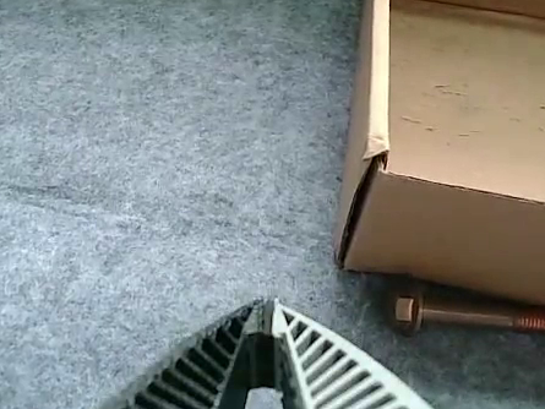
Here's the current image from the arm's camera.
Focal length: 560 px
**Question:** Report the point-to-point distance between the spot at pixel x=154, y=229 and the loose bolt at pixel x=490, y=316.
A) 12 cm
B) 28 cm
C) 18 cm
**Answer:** A

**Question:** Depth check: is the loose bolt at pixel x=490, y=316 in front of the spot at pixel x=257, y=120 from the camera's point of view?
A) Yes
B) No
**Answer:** A

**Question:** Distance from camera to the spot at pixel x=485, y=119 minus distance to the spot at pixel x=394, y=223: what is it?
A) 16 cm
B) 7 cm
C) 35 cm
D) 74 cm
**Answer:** B

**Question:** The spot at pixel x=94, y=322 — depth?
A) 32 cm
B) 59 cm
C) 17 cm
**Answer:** C

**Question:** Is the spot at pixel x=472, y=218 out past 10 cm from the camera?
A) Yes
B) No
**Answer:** A

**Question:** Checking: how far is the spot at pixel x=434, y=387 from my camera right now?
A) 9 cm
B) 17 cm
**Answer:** B

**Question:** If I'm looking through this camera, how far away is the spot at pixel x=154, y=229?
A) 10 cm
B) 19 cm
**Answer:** B

